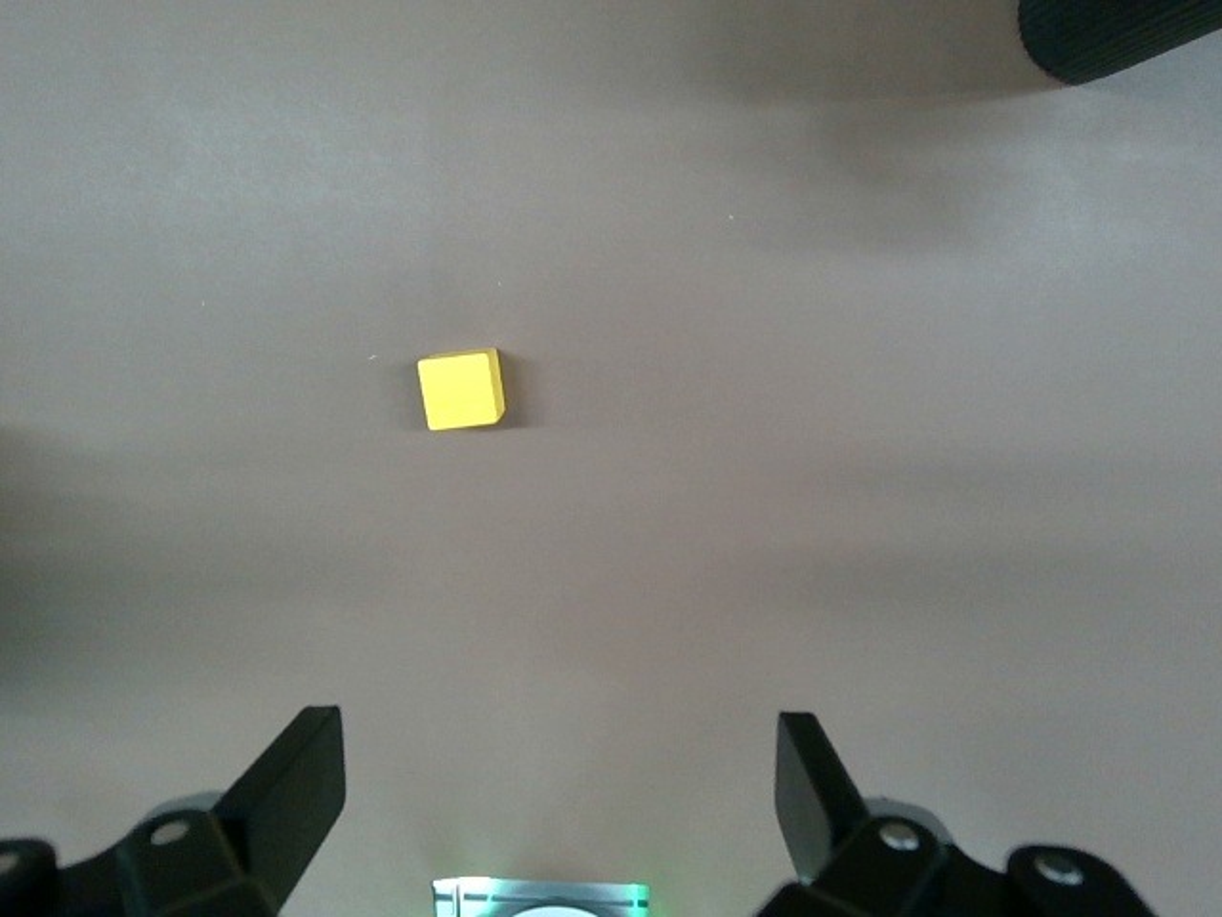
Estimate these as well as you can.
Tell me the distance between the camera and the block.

51.8cm

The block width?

5.9cm

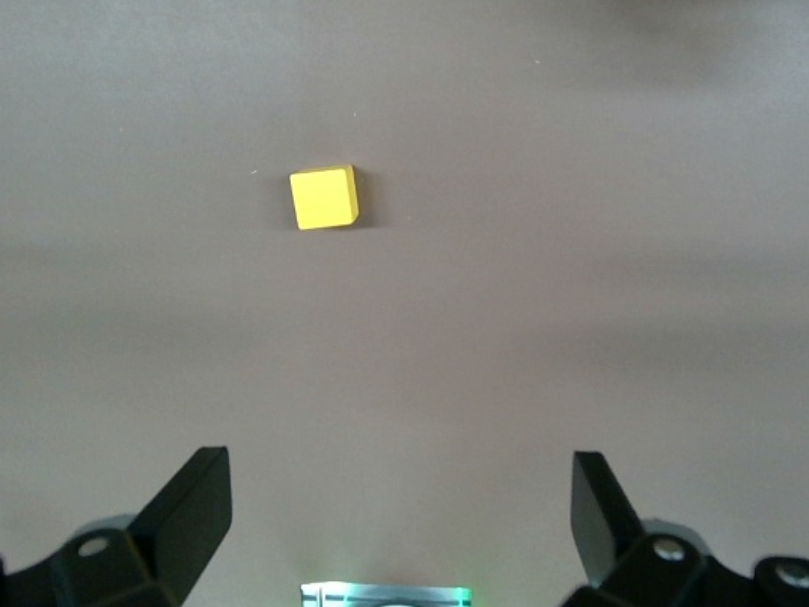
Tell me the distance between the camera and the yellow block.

51.8cm

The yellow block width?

5.7cm

